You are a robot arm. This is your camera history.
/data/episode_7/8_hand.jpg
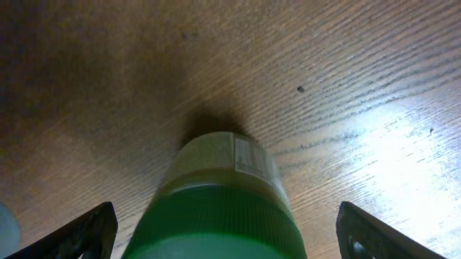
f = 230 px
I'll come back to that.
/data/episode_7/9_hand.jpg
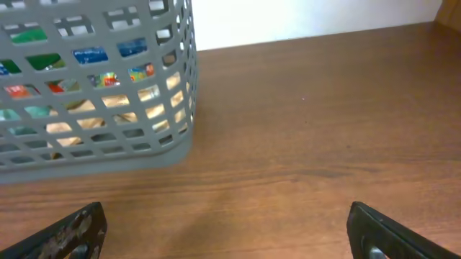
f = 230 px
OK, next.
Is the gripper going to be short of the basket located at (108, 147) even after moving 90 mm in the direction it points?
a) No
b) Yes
b
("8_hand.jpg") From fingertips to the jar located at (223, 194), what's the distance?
21 mm.
